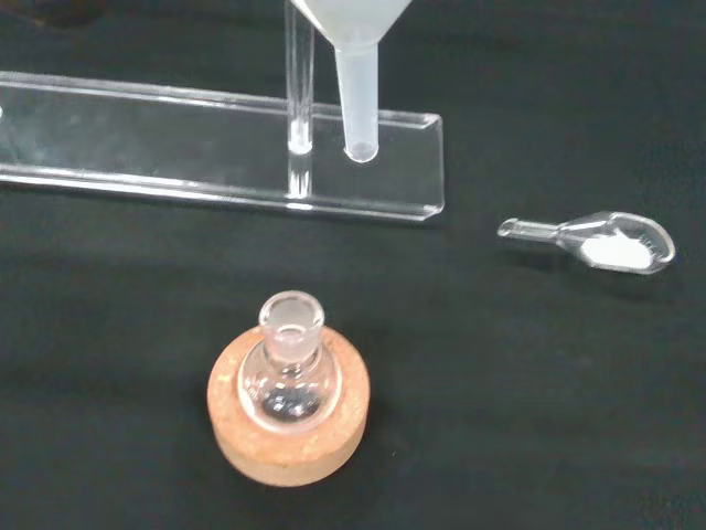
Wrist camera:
**How far from the camera would you say pixel (505, 366) is?**
approximately 37.8 centimetres

**How far from the camera would you say pixel (399, 140) is?**
approximately 48.1 centimetres

**Please verify whether the lens is less than 60 centimetres from pixel (162, 466).**
yep

**What's the camera depth reading for pixel (351, 437)?**
approximately 31.8 centimetres

**How far into the scene is pixel (267, 391), counting from the camera?**
approximately 31.3 centimetres

**So how far is pixel (162, 466) from pixel (399, 140)?**
approximately 27.1 centimetres

**i need the depth for pixel (467, 424)**
approximately 35.5 centimetres

**Not the pixel distance, the real one: how far is pixel (467, 424) from pixel (351, 437)?**
approximately 7.1 centimetres

